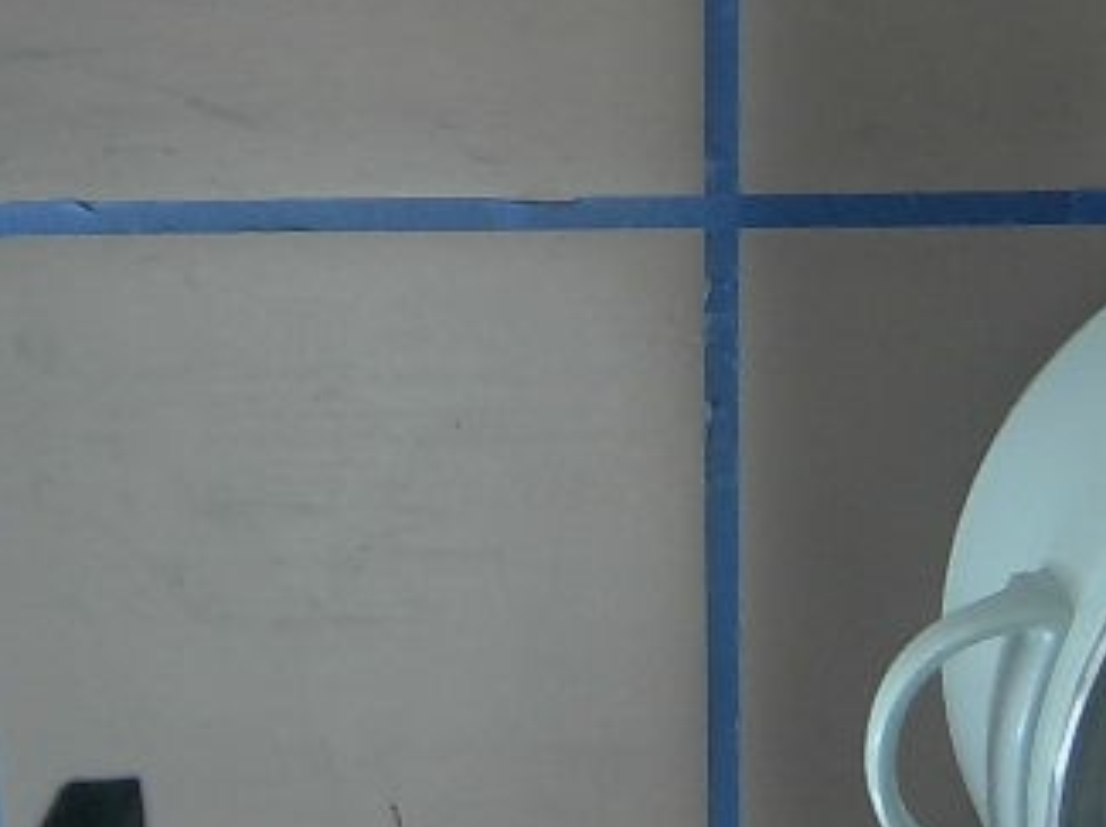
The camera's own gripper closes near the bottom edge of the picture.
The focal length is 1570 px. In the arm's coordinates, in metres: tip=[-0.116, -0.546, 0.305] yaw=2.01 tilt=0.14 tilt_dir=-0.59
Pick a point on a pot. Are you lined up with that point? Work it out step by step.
Pot: pixel (1097, 444)
Going straight down, the gripper lands at: (656, 261)
Offset right in the image ≈ 0.102 m
Offset up in the image ≈ -0.025 m
Image right, in the arm's axes = (cos(yaw), sin(yaw)) = (cos(2.01), sin(2.01)) = (-0.425, 0.905)
Image up, in the arm's axes = (-sin(yaw), cos(yaw)) = (-0.905, -0.425)
Move = offset right * image right + offset up * image up = 0.102 * (-0.425, 0.905) + (-0.025) * (-0.905, -0.425) = (-0.021, 0.103) m
New position = tip + move = (-0.116, -0.546) + (-0.021, 0.103) = (-0.137, -0.443) m
Distance to move = sqrt((-0.021)^2 + 0.103^2) = 0.105 m
Lined up (within 0.02 m)? 0.105 >= 0.02, so no
